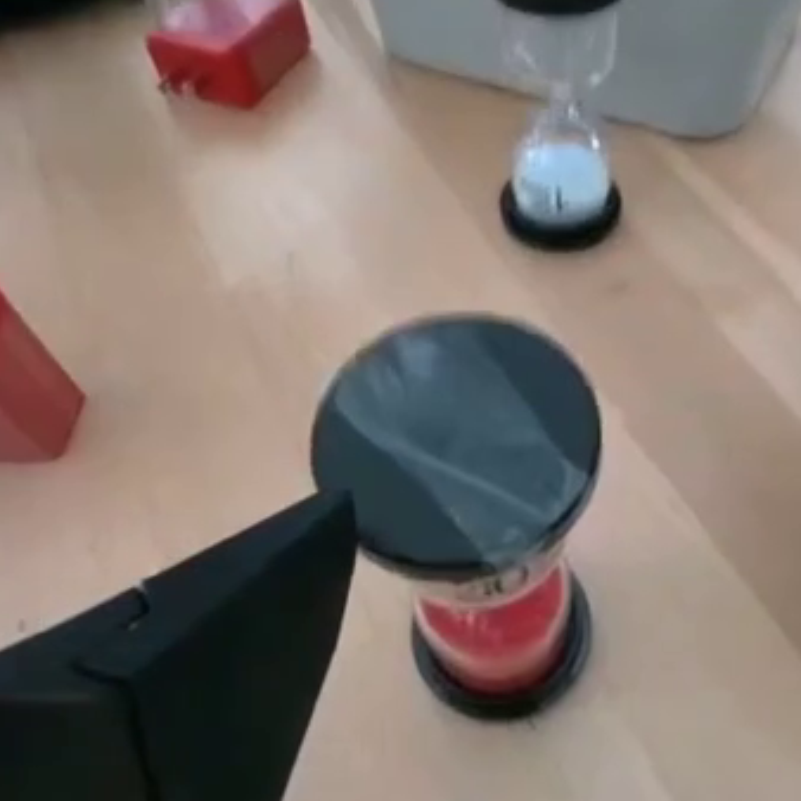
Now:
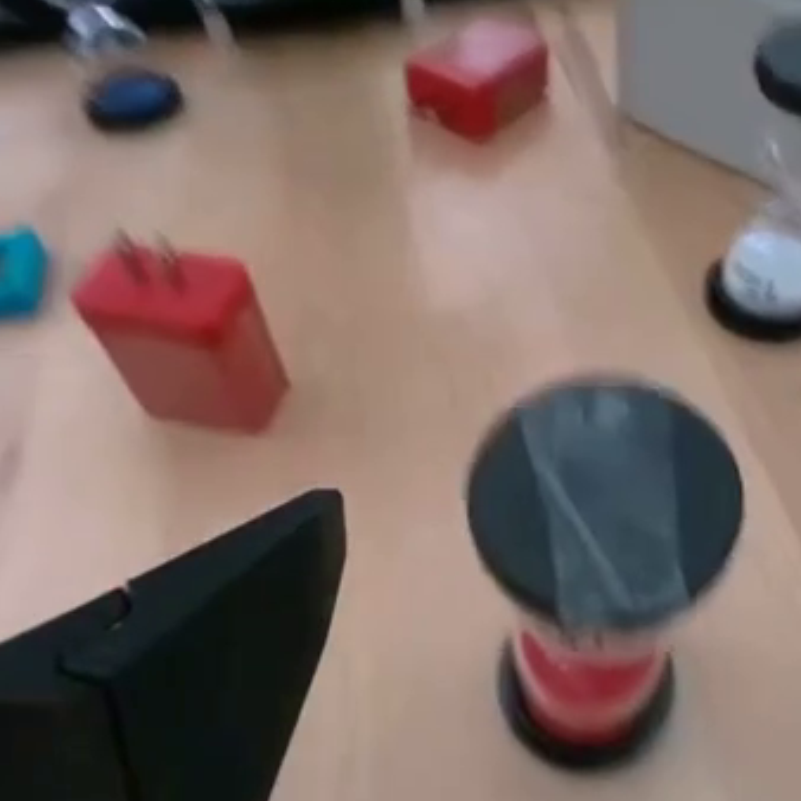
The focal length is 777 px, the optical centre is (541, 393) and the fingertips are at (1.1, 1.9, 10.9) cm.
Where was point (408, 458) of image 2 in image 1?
[238, 451]
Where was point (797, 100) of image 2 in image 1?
out of view
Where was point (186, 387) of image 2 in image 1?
out of view
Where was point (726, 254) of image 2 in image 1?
[513, 173]
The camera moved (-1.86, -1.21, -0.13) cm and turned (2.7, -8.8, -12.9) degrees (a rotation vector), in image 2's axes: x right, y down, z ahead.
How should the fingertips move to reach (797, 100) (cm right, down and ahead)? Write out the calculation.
In image 1: out of view, so can't triangulate
Depth ~ 21.4 cm
Right of the camera = (x - centre x) * depth / focal length = (797 - 541) * 21.4 / 777 = 7.1 cm
Down from the camera = (y - centre y) * depth / focal length = (100 - 393) * 21.4 / 777 = -8.1 cm
From the fingertips = (right, down, depth) - fingertips = (7.1, -8.1, 21.4) - (1.1, 1.9, 10.9) = (6.0, -10.0, 10.5) cm
Would closing now pinch that exact spot? no
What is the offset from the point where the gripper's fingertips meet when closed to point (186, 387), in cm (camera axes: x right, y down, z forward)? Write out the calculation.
In image 1: out of view, so can't triangulate
Depth ~ 24.3 cm
Right of the camera = (x - centre x) * depth / focal length = (186 - 541) * 24.3 / 777 = -11.1 cm
Down from the camera = (y - centre y) * depth / focal length = (387 - 393) * 24.3 / 777 = -0.2 cm
From the fingertips = (right, down, depth) - fingertips = (-11.1, -0.2, 24.3) - (1.1, 1.9, 10.9) = (-12.2, -2.1, 13.4) cm
Would closing now pinch that exact spot? no
